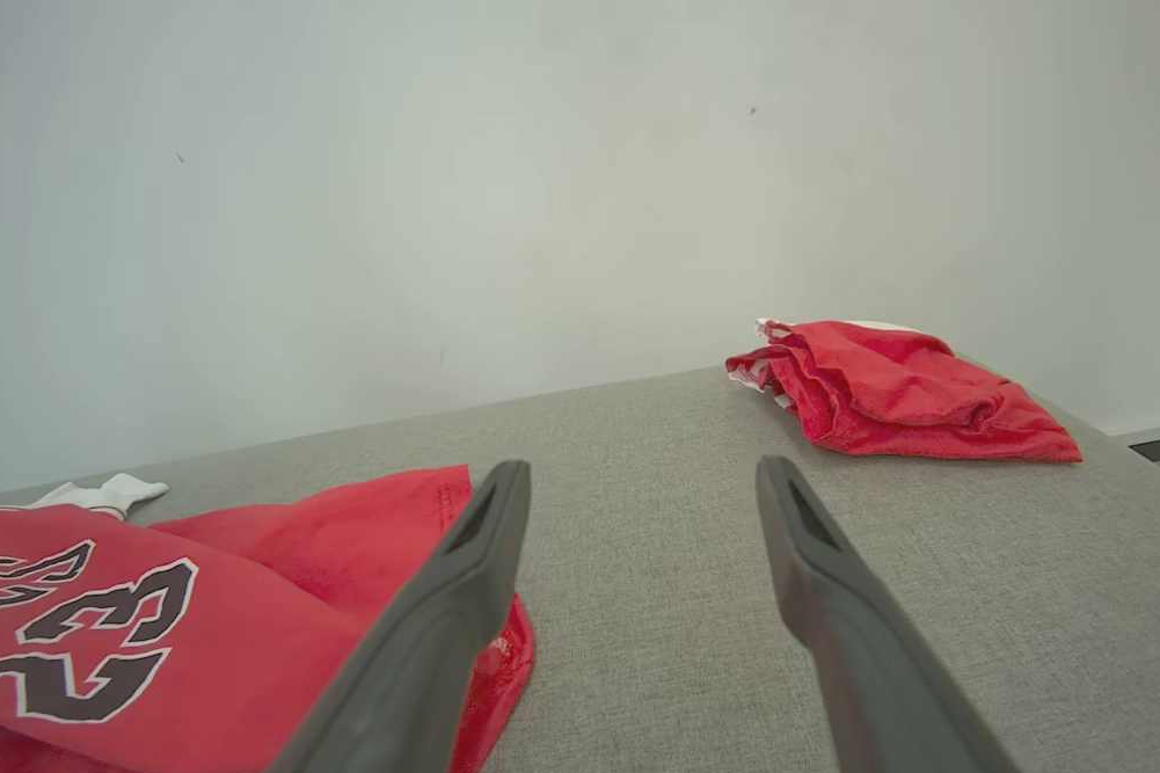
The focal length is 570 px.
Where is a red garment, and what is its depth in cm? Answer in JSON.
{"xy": [881, 389], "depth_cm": 31.7}
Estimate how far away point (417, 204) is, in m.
0.570
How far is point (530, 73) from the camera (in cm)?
53.4
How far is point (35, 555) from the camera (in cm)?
28.0
